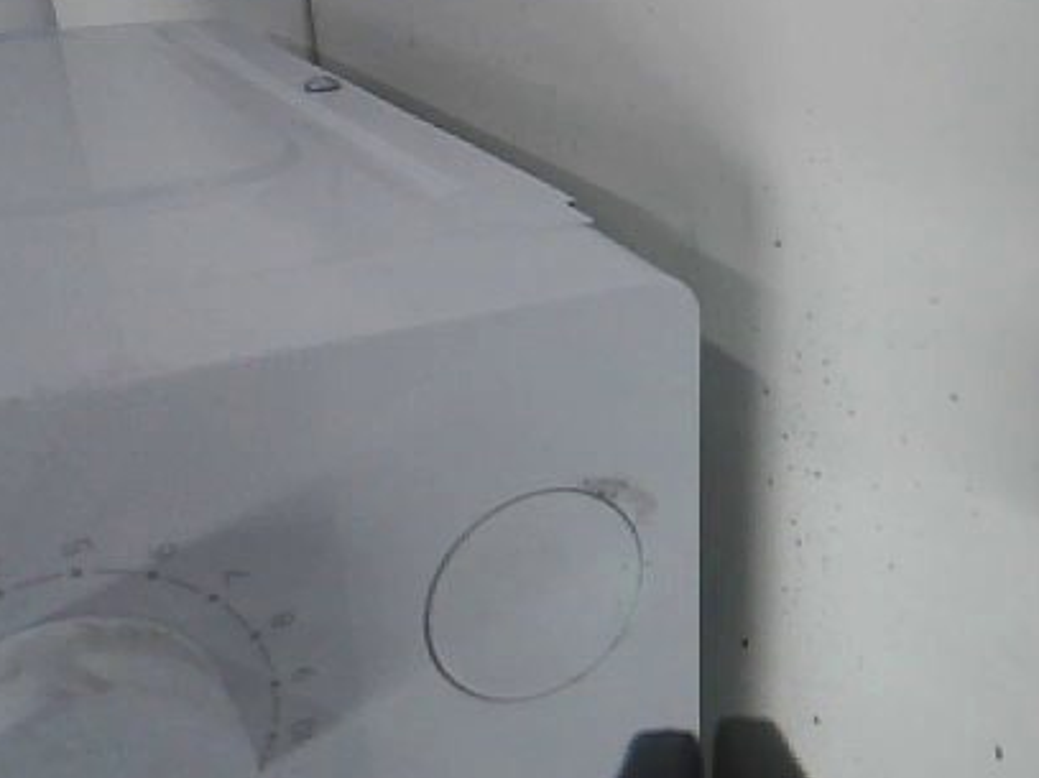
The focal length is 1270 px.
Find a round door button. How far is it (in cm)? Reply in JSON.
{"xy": [532, 590], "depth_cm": 18.3}
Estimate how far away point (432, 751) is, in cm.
18.5
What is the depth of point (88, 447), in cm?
14.4
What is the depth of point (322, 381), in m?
0.155
